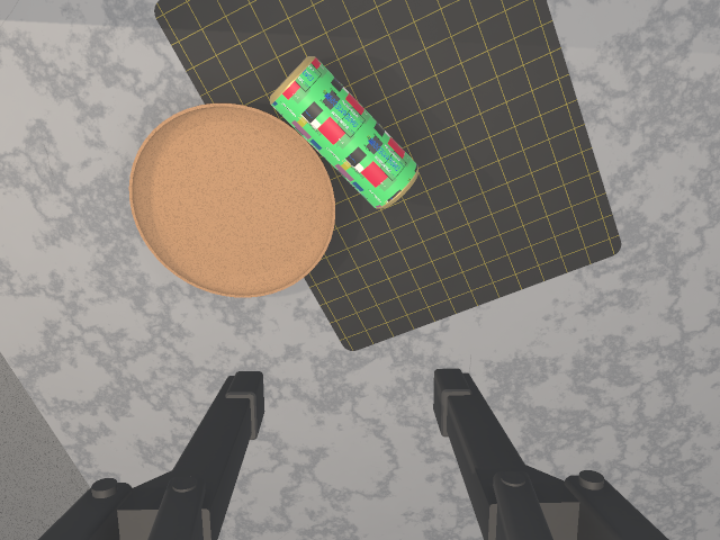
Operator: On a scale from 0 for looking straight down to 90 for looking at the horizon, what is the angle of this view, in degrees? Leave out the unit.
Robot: 27
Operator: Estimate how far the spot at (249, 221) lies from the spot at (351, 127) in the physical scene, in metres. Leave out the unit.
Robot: 0.151
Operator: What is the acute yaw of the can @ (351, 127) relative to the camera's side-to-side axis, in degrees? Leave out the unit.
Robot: 46
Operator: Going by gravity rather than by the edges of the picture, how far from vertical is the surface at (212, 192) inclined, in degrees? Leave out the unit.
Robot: 90
